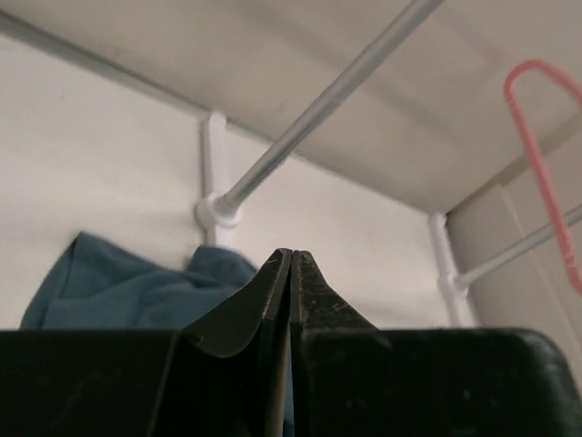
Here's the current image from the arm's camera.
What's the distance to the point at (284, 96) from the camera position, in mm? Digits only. 716
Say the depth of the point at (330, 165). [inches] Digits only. 33.9
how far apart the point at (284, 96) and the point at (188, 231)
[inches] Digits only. 11.7
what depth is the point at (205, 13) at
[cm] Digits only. 58.8
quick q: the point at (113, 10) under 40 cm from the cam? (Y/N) N
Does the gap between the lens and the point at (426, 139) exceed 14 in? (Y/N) Y
